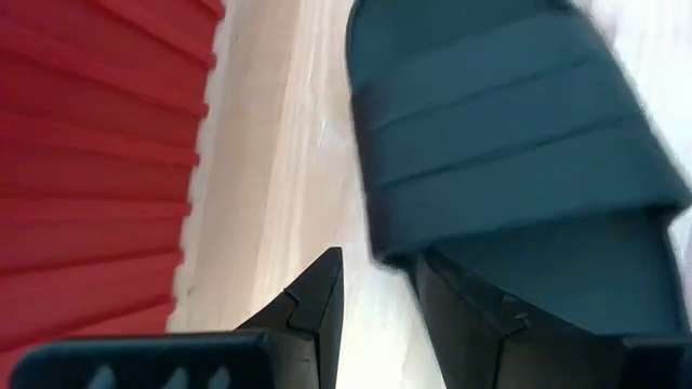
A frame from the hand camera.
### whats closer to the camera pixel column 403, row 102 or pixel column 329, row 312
pixel column 329, row 312

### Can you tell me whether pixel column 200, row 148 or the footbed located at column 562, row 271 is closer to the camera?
the footbed located at column 562, row 271

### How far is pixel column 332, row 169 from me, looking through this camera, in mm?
188 mm

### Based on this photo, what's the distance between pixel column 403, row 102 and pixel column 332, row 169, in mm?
70 mm

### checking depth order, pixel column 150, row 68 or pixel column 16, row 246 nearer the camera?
pixel column 16, row 246

